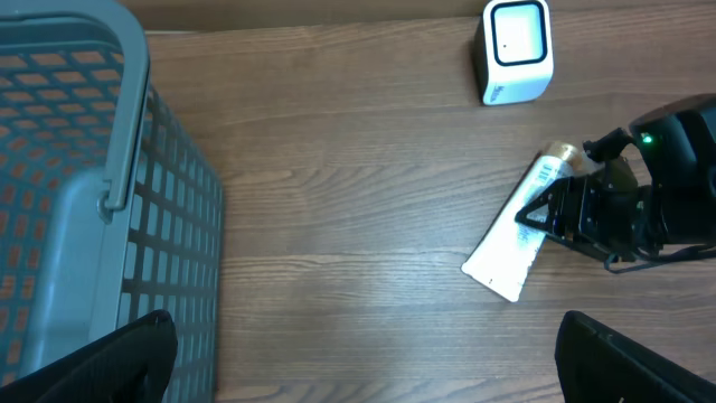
**Question:** Camera-wise, the surface at [342, 307] or the surface at [672, 215], which is closer?
**Answer:** The surface at [672, 215].

**Question:** How far is the surface at [491, 236] from where the picture was taken?
**Answer:** 47.3 cm.

**Question:** Find out if the surface at [410, 293] is farther than 20 cm from the camera
(Y/N)
**Answer:** Y.

**Question:** The surface at [153, 219] vs the surface at [223, 59]: is the first one nearer the camera? (Y/N)
**Answer:** Y.

